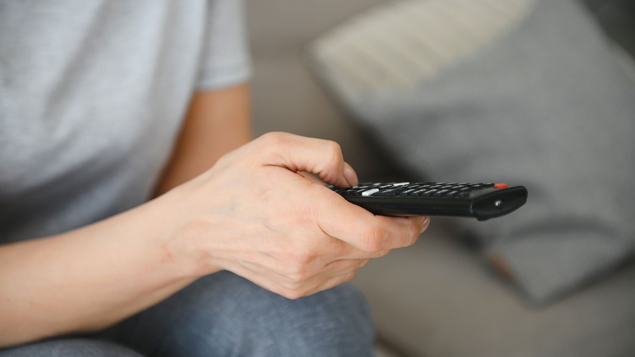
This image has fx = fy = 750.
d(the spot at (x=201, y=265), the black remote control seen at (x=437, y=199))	198 millimeters
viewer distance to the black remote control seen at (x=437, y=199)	462 millimeters
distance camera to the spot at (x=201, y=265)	566 millimeters
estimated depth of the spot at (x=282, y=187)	508 millimeters
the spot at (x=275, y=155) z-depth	520 millimeters
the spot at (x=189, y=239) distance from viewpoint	551 millimeters
